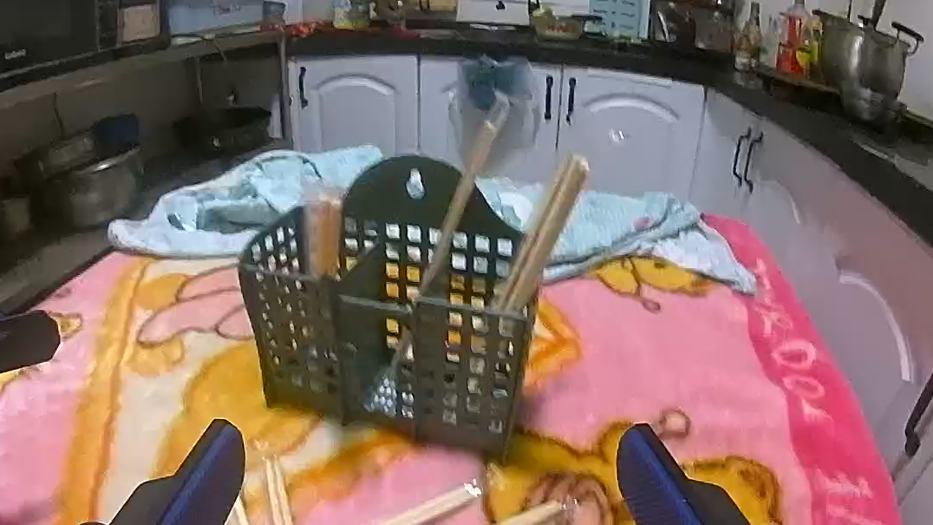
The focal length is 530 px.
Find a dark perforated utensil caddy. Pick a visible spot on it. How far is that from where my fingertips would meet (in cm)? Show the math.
Where the fingertips would meet: at (435, 437), depth ~ 12.9 cm
Dark perforated utensil caddy: at (327, 336), depth ~ 31.6 cm
Ahead = object depth - fingertip depth = 31.6 - 12.9 = 18.7 cm
Right of the fingertips ~ -6.3 cm
Down from the fingertips ~ -0.9 cm
Distance = sqrt(ahead**2 + right**2 + down**2) = sqrt(18.7**2 + (-6.3)**2 + (-0.9)**2) = 19.8 cm
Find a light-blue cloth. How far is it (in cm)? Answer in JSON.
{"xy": [211, 219], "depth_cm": 60.9}
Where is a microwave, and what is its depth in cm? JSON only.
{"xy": [13, 11], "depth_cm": 62.5}
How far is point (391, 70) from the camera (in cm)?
147.9
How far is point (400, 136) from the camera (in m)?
1.57
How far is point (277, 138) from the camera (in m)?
1.62
